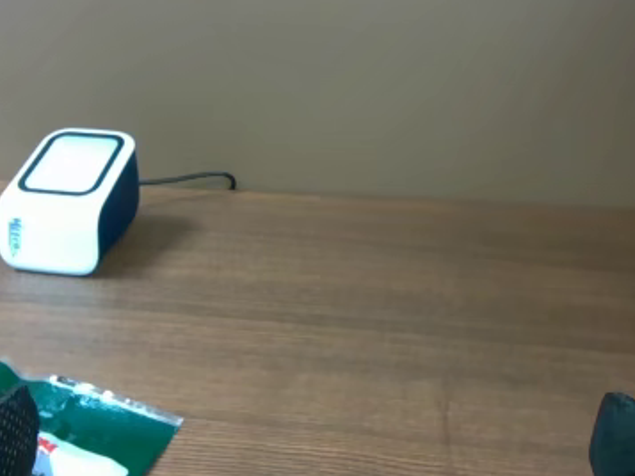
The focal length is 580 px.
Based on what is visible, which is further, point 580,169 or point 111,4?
point 580,169

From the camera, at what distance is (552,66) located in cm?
56.1

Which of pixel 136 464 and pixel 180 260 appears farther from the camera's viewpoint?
pixel 180 260

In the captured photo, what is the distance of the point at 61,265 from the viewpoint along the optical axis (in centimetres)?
47.0

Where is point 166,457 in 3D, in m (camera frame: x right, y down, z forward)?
(-0.082, 0.119, 0.318)

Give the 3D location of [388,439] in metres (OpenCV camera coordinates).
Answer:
(0.040, 0.115, 0.335)

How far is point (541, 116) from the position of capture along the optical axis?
1.921 feet

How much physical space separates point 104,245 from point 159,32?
229mm

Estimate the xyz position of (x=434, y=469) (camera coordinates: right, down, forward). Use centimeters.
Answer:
(6.3, 12.5, 31.7)

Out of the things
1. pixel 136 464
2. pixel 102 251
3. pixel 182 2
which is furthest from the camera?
pixel 182 2

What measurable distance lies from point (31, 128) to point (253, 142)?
0.244m

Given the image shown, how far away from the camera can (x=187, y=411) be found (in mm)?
347

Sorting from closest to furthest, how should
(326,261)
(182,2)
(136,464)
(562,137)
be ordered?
(136,464) → (326,261) → (182,2) → (562,137)

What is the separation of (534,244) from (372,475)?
0.321 m

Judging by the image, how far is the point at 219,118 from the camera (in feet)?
1.977

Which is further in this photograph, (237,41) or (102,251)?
(237,41)

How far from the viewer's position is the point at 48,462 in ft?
0.998

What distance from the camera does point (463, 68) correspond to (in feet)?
1.857

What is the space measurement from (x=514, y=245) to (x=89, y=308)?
14.84 inches

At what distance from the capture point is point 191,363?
1.267ft

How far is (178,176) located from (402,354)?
0.351 metres

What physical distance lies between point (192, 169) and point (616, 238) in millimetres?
442

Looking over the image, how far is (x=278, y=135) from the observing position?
1.999 feet
